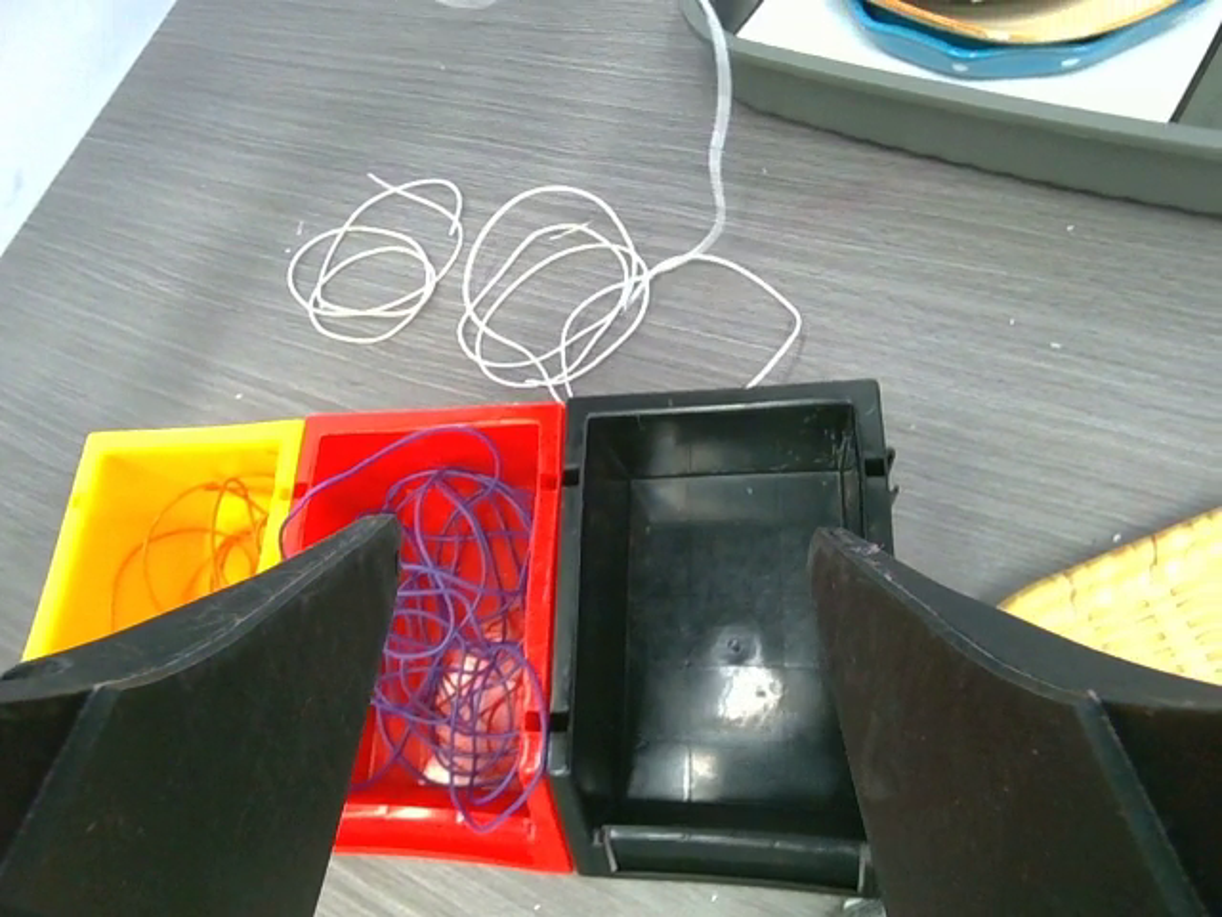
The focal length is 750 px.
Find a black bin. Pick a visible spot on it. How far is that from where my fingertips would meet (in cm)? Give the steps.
Where the fingertips would meet: at (599, 548), depth ~ 14.9 cm
Black bin: at (697, 765), depth ~ 31.2 cm
Forward = object depth - fingertip depth = 31.2 - 14.9 = 16.3 cm
Right of the fingertips ~ 3.8 cm
Down from the fingertips ~ 11.1 cm
Straight-line distance = sqrt(forward**2 + right**2 + down**2) = sqrt(16.3**2 + 3.8**2 + 11.1**2) = 20.1 cm
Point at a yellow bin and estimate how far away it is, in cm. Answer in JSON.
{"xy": [176, 514], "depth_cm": 38.1}
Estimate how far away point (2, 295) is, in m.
0.529
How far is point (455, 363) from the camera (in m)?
0.416
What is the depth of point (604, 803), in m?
0.287
